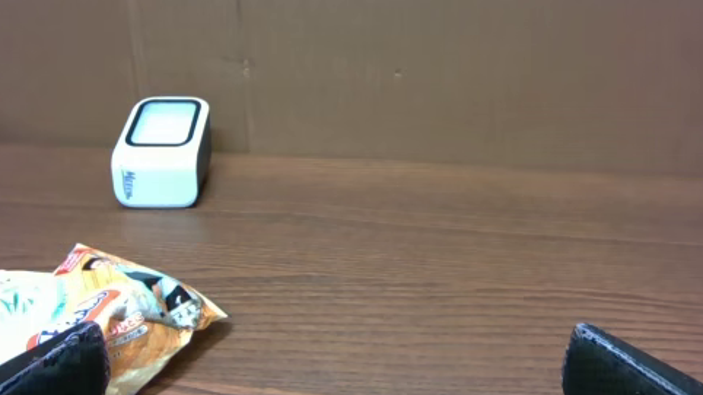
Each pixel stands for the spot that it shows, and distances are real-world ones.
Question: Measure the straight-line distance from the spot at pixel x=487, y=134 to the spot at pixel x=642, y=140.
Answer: 19.3 cm

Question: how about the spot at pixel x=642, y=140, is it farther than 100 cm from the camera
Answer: no

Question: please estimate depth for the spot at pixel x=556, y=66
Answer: 56.8 cm

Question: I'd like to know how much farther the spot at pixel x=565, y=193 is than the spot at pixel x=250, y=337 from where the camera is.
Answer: 22.0 cm

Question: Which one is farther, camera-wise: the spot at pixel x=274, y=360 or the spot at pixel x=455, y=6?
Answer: the spot at pixel x=455, y=6

